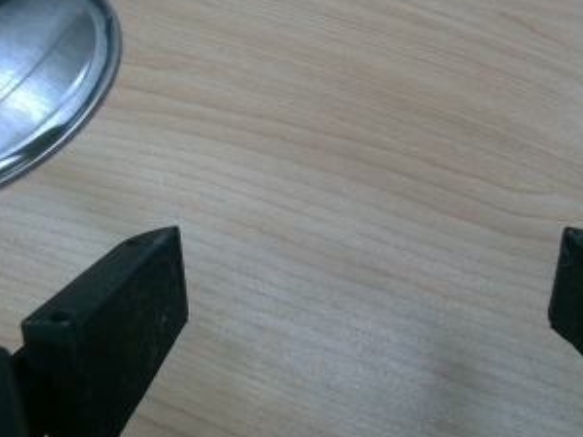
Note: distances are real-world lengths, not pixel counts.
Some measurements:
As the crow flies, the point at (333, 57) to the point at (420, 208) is 81mm.
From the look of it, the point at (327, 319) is 130mm from the camera.
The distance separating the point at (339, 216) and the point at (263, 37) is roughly 96mm.
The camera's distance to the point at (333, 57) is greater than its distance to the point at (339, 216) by 36mm.
